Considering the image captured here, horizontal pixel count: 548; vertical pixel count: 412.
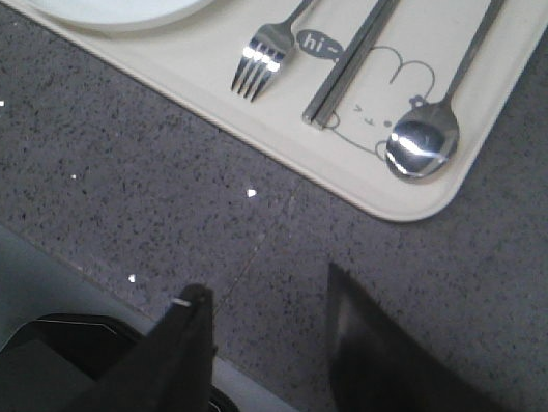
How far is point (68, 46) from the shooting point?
31.6cm

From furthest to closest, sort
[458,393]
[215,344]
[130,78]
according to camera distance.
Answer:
[130,78] > [215,344] > [458,393]

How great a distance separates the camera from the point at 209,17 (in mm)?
320

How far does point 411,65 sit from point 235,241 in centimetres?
15.2

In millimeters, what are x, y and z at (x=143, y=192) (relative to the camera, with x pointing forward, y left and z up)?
(288, 74, 8)

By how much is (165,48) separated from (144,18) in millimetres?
23

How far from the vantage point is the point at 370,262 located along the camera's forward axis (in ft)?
0.91

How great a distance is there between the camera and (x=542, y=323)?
26.9cm

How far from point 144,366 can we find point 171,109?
0.795ft

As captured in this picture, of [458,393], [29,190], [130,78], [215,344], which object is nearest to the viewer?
[458,393]

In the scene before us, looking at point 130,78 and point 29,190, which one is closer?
point 29,190

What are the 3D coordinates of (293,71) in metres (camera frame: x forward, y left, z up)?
(0.311, -0.012, 0.083)

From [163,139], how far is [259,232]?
0.264 feet

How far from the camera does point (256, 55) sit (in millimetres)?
302

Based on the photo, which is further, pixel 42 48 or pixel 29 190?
pixel 42 48

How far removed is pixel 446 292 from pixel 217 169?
0.14 meters

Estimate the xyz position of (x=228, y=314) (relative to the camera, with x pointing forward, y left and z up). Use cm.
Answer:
(26.9, 2.4, -5.7)

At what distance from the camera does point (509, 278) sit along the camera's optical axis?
0.904ft

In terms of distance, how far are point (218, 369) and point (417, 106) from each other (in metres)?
0.18

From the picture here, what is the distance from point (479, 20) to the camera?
32.1 cm

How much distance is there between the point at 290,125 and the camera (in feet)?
0.98

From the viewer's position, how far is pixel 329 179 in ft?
0.95

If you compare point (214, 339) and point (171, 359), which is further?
point (214, 339)
